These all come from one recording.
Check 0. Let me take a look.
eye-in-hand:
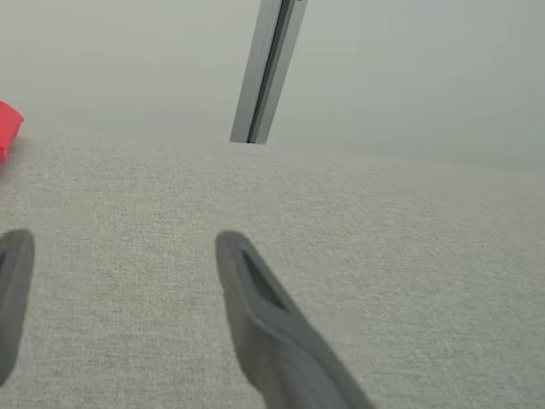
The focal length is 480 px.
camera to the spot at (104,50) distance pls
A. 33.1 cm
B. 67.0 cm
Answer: B. 67.0 cm
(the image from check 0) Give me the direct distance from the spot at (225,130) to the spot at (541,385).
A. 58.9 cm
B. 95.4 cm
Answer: A. 58.9 cm
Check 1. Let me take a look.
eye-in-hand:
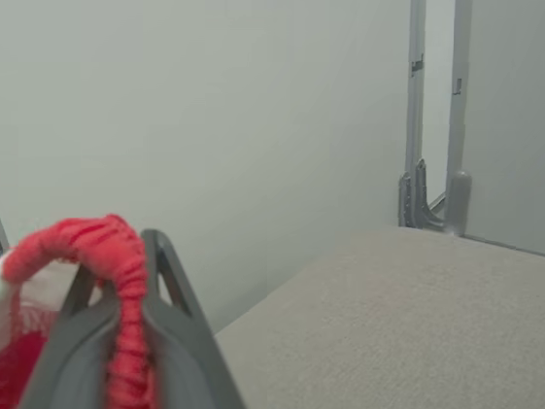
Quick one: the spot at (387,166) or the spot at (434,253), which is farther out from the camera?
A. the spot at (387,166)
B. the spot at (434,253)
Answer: A. the spot at (387,166)
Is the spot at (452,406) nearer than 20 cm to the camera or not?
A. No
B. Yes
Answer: A. No
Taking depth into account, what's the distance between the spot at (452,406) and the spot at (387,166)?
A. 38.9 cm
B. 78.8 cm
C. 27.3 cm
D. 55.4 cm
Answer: B. 78.8 cm
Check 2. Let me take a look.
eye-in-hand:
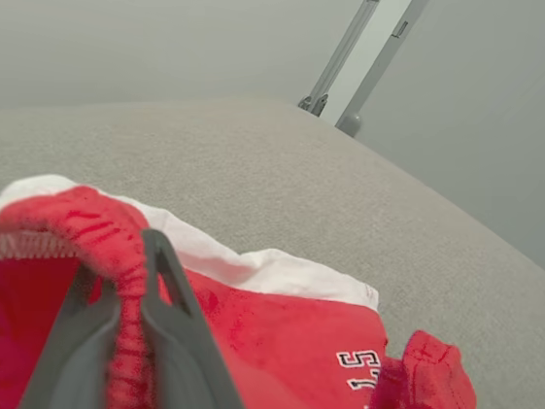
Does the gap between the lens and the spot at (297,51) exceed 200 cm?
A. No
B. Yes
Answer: A. No
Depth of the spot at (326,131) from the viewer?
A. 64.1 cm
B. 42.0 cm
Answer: A. 64.1 cm
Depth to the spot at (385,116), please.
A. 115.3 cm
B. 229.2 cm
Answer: A. 115.3 cm
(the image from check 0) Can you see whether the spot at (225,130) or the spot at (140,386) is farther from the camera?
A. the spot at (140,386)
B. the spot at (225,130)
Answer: B. the spot at (225,130)
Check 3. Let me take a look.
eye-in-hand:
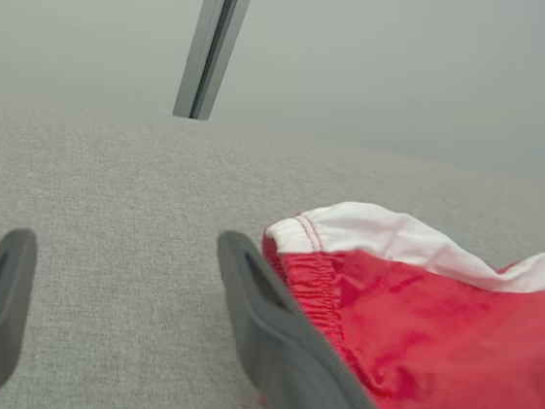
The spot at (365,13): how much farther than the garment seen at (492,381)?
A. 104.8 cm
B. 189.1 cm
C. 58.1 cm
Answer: C. 58.1 cm
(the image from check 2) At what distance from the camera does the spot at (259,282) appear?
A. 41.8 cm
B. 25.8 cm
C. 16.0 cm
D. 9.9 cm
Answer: B. 25.8 cm
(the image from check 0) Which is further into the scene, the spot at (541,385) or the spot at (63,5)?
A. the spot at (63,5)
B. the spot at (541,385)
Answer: A. the spot at (63,5)
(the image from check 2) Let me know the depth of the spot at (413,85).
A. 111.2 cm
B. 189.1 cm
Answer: A. 111.2 cm
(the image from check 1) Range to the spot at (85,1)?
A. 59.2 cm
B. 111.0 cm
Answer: A. 59.2 cm
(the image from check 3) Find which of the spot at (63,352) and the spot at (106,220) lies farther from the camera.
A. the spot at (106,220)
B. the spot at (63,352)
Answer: A. the spot at (106,220)
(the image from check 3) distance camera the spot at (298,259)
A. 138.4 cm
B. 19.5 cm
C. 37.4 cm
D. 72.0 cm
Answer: B. 19.5 cm
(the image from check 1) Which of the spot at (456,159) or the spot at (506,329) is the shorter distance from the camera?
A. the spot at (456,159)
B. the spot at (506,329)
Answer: B. the spot at (506,329)
